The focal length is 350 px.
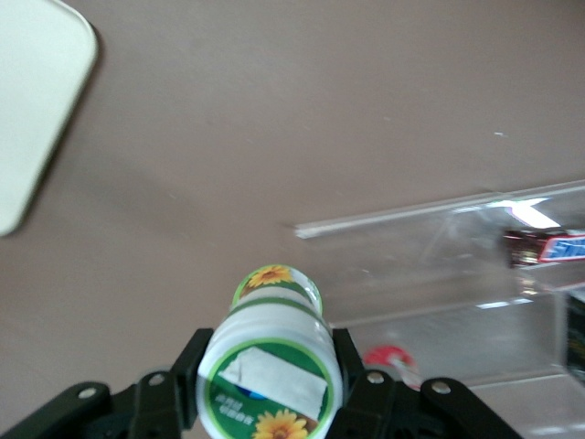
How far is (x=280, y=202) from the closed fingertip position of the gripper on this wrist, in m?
0.251

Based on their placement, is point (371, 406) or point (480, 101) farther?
point (480, 101)

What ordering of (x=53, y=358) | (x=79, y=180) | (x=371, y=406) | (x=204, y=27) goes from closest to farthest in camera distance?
(x=371, y=406)
(x=204, y=27)
(x=79, y=180)
(x=53, y=358)

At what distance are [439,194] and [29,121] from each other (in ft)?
1.503

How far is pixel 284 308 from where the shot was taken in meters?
0.138

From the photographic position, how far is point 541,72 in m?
0.369

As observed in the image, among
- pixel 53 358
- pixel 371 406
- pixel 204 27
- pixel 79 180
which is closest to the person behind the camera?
pixel 371 406

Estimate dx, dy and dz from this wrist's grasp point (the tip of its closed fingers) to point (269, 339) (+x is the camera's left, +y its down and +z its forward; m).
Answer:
(0.000, -0.012, -0.033)

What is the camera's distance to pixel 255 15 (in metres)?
0.363

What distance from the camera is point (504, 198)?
39.0cm

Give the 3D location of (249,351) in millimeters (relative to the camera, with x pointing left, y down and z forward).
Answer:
(16, 45, 121)

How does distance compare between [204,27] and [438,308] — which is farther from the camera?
[438,308]

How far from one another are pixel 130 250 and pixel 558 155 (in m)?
0.493

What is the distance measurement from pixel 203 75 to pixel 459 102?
0.275 meters

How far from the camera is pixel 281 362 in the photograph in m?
0.121

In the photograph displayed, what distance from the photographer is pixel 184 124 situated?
1.256 feet

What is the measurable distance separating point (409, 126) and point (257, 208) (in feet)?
0.622

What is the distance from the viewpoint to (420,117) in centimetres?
37.8

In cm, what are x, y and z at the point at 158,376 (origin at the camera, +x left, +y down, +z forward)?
(4.2, 4.7, 10.5)

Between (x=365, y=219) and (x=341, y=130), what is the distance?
10.1 centimetres

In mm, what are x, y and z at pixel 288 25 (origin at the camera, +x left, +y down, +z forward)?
(9, -203, 365)

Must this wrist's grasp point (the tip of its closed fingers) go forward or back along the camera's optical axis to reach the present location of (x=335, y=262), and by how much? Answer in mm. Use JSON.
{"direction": "forward", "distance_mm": 251}

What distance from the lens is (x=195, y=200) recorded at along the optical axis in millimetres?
396

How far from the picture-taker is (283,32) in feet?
1.200

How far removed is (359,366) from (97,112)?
15.55 inches

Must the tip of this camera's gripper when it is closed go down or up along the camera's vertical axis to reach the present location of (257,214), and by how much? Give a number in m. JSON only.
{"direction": "up", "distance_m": 0.060}

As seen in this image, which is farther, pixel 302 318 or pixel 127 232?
pixel 127 232
